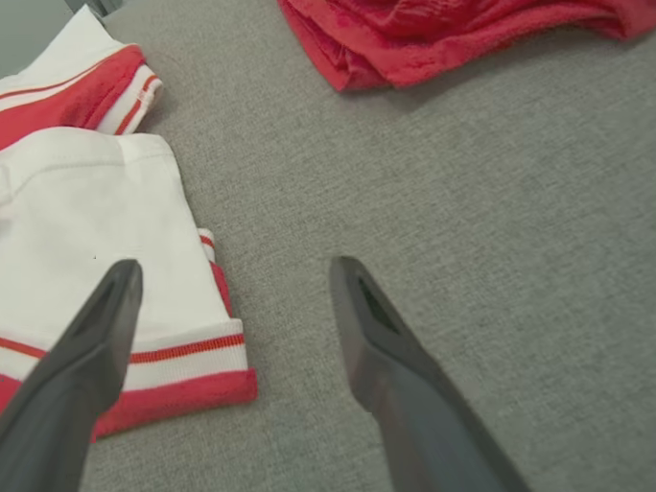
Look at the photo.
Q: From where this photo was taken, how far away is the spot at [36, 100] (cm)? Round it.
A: 27 cm
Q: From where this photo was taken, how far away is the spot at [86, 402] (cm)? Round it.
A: 7 cm
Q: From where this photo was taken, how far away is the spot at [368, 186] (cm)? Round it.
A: 19 cm
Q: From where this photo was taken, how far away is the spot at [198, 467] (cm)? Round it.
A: 15 cm
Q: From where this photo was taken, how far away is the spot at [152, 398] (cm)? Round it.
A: 15 cm
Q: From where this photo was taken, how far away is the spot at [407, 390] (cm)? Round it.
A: 8 cm
